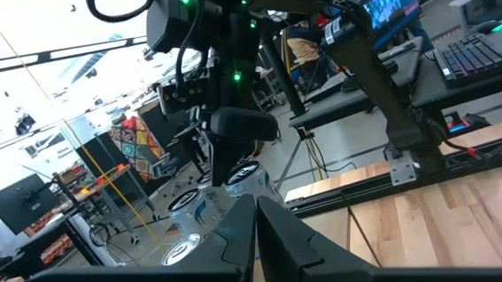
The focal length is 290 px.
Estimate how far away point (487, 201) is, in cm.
49.7
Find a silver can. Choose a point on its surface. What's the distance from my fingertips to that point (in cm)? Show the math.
Where the fingertips would meet: at (255, 207), depth: about 11.0 cm
Silver can: at (192, 210), depth: about 38.2 cm
Ahead = object depth - fingertip depth = 38.2 - 11.0 = 27.2 cm
Right of the fingertips: about -5.9 cm
Down from the fingertips: about 5.2 cm
Distance = sqrt(ahead^2 + right^2 + down^2) = sqrt(27.2^2 + (-5.9)^2 + 5.2^2) = 28.3 cm
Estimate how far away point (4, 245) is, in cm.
262.7
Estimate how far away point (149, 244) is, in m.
3.613
